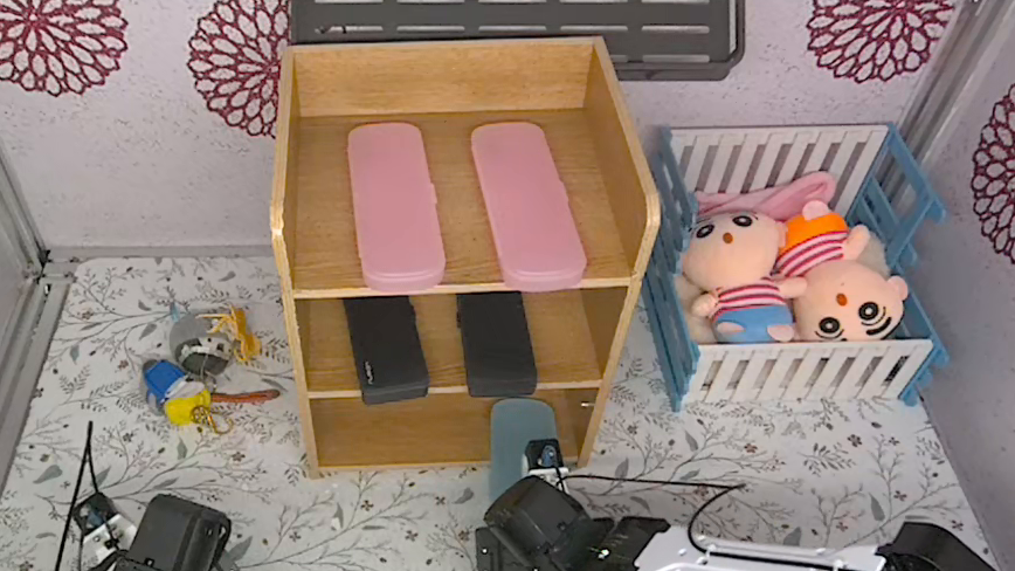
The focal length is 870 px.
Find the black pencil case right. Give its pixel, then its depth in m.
(501, 317), 0.925 m
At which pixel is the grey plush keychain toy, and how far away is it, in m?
(200, 353), 1.052 m
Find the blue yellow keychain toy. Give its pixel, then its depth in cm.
(186, 401), 103.4 cm
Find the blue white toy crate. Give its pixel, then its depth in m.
(885, 188), 1.154 m
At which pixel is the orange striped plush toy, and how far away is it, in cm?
(839, 290), 100.7 cm
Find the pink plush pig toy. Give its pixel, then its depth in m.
(731, 247), 1.030 m
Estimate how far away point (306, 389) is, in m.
0.871
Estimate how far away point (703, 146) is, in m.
1.101
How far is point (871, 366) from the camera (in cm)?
103.2
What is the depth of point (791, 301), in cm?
106.0
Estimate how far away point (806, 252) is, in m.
1.048
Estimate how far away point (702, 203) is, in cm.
114.5
